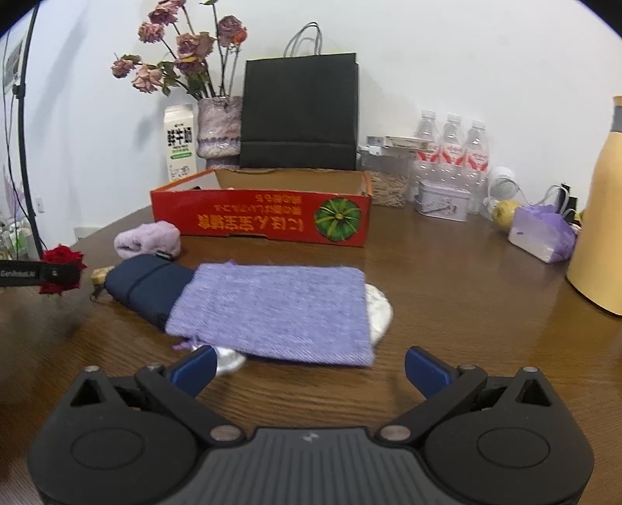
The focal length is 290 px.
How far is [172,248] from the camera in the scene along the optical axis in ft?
1.033

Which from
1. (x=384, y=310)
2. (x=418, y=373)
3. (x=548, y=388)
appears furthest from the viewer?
(x=384, y=310)

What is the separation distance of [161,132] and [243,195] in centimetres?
61.3

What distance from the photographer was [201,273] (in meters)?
0.229

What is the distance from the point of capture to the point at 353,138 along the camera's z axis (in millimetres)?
519

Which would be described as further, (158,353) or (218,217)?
(218,217)

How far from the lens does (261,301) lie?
0.209 metres

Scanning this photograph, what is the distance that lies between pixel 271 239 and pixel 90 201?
1.028m

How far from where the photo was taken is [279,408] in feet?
0.523

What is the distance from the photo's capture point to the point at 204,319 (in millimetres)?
187

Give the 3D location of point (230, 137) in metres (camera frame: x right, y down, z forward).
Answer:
(-0.185, -0.318, 0.575)

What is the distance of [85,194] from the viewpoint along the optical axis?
881mm

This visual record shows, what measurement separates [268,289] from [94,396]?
159 millimetres

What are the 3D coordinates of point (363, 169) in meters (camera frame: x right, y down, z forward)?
(0.104, -0.226, 0.556)

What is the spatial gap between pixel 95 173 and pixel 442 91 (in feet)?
3.875

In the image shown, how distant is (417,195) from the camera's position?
0.562 meters

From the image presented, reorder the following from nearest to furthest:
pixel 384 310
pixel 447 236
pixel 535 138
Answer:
pixel 384 310
pixel 447 236
pixel 535 138

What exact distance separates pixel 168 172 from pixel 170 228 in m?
0.364

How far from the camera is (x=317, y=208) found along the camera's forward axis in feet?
1.166

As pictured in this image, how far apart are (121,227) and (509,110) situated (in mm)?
896

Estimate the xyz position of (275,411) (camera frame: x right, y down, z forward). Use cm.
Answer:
(-2.2, 7.7, 15.7)

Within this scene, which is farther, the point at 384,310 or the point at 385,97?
the point at 385,97

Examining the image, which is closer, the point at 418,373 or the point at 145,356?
the point at 418,373
